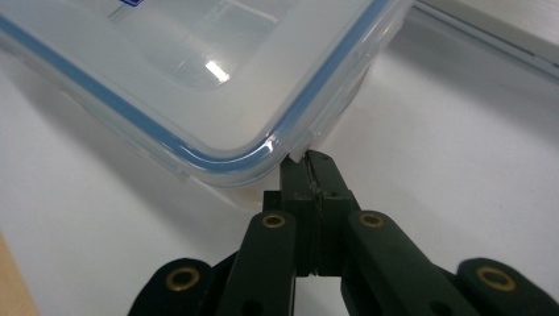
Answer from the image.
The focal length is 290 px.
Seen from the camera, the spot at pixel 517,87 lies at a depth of 6 in.
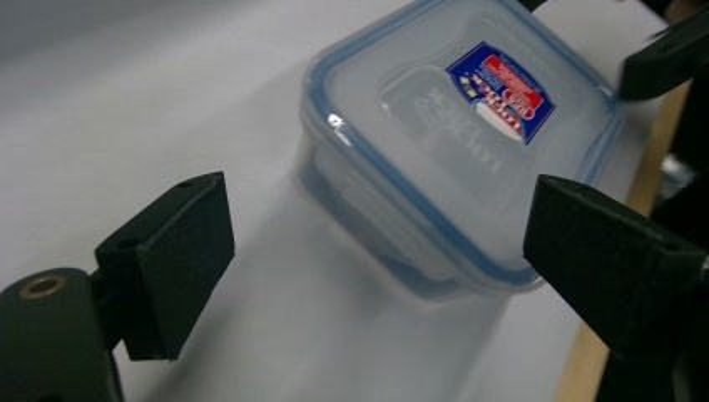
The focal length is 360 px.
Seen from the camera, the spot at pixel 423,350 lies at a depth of 5 in.
